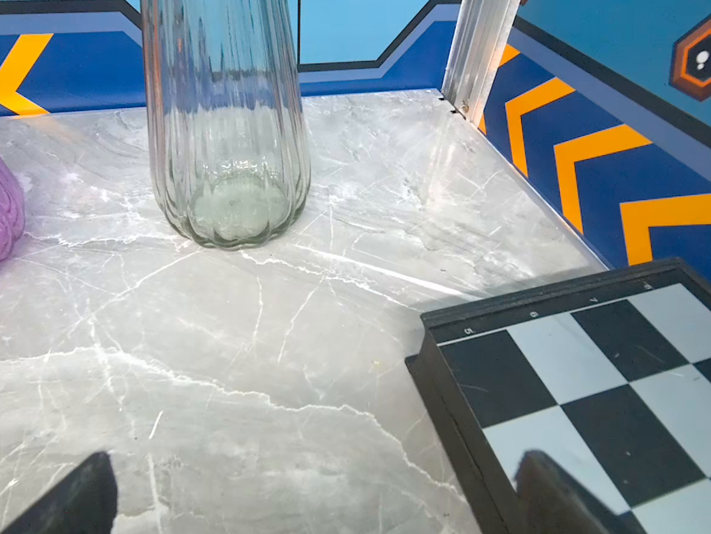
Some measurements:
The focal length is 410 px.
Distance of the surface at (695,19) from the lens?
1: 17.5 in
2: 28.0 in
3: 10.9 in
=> 3
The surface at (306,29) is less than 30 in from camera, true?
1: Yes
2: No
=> 1
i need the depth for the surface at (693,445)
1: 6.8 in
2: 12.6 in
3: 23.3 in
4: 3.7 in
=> 1
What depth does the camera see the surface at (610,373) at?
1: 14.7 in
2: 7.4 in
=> 2
